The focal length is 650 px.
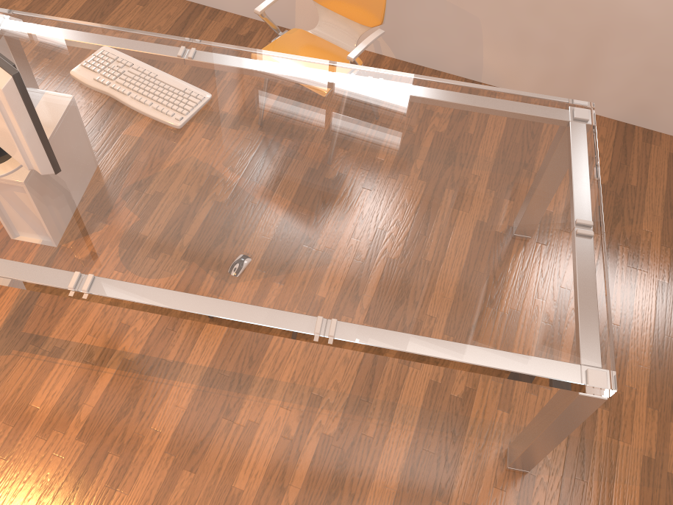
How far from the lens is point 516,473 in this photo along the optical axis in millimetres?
2305

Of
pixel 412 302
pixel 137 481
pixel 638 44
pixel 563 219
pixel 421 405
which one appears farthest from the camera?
pixel 638 44

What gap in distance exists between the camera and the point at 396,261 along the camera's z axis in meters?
1.87

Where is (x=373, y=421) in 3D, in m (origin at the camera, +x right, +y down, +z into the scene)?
(0.13, 0.61, 2.38)

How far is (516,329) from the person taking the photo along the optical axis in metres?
1.77

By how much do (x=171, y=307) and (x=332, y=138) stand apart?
0.77 m

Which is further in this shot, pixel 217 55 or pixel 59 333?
pixel 59 333

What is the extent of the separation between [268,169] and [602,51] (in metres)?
1.93

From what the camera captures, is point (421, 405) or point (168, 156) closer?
point (168, 156)

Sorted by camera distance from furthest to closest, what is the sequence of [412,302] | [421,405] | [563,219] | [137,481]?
[421,405]
[137,481]
[563,219]
[412,302]

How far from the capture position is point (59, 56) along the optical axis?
227 cm

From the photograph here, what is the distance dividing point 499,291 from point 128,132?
1.26m

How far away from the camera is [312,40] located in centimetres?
287

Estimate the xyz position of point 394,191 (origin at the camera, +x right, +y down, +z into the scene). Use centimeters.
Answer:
(18, -19, 202)

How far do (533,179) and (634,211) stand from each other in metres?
1.19

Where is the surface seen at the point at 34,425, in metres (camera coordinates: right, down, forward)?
(-1.07, 0.61, 2.29)

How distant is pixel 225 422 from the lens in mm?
2337

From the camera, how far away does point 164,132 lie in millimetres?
2100

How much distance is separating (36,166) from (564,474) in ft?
6.60

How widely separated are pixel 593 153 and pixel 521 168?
0.87 feet

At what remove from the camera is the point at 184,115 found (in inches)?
83.3

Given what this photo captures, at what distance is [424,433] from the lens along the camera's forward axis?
93.1 inches

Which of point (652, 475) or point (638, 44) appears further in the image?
point (638, 44)
